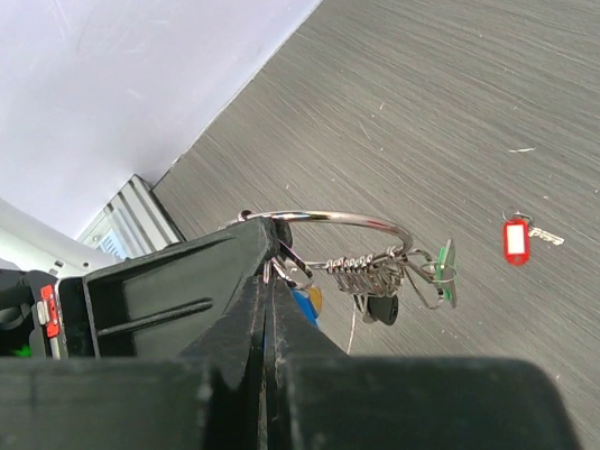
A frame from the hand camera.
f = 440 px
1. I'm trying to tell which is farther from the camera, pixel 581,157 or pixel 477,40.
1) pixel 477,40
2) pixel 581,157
1)
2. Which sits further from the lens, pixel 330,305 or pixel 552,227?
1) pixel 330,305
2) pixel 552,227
1)
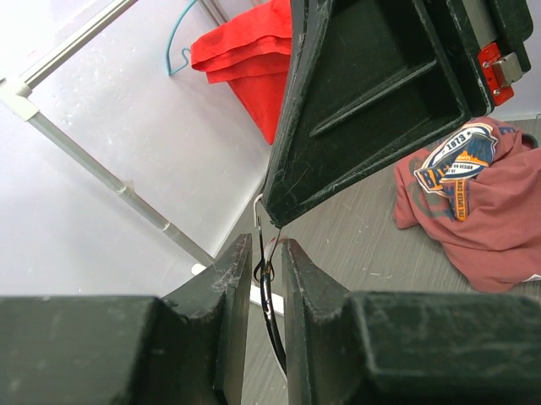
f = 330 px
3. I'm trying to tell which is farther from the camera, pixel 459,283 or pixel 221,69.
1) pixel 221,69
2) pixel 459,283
1)
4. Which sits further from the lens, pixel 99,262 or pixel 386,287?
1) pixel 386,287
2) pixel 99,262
2)
